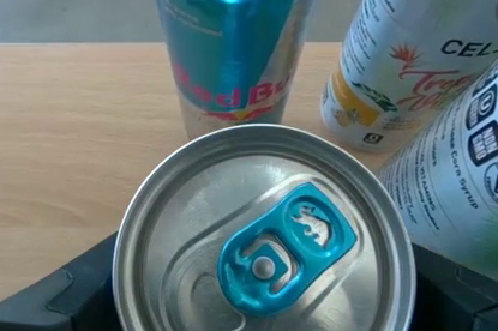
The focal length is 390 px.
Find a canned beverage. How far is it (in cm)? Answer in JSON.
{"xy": [263, 280], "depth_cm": 7.2}
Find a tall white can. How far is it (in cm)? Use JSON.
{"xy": [447, 10], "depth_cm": 11.8}
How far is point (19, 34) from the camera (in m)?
1.50
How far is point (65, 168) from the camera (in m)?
0.22
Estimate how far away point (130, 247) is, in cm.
7.5
